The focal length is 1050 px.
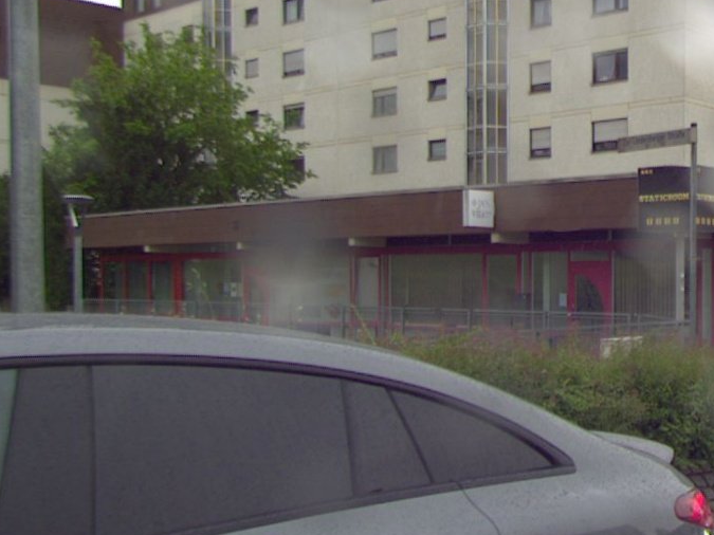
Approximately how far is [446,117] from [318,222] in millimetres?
20857

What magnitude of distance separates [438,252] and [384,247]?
1.88 metres

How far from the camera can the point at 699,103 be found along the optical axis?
3960 centimetres

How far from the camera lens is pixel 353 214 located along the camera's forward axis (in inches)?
1111

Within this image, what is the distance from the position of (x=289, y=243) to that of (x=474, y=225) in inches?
341

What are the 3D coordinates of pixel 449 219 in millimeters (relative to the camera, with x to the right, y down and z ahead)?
(2251, -1138, 25593)

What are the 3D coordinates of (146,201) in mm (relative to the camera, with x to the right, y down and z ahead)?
(-7545, -2318, 41256)

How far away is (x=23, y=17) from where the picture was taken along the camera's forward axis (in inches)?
249

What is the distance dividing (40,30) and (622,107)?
1467 inches

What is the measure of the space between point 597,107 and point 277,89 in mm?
21625

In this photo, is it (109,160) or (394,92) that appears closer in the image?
(109,160)

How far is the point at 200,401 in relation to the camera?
240 centimetres

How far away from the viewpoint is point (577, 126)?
141 feet

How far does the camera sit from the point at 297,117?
57284mm

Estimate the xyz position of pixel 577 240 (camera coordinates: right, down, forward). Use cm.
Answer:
(511, -63, 2406)

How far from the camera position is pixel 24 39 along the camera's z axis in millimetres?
6306

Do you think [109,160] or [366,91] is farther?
[366,91]

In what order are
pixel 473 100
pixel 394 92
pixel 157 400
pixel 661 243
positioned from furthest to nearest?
pixel 394 92 > pixel 473 100 > pixel 661 243 > pixel 157 400

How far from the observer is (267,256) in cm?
3296

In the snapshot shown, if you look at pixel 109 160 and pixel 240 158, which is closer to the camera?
pixel 109 160

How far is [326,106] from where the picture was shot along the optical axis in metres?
55.4

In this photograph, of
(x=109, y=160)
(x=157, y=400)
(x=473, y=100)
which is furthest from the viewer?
(x=473, y=100)

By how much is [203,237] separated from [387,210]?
826cm
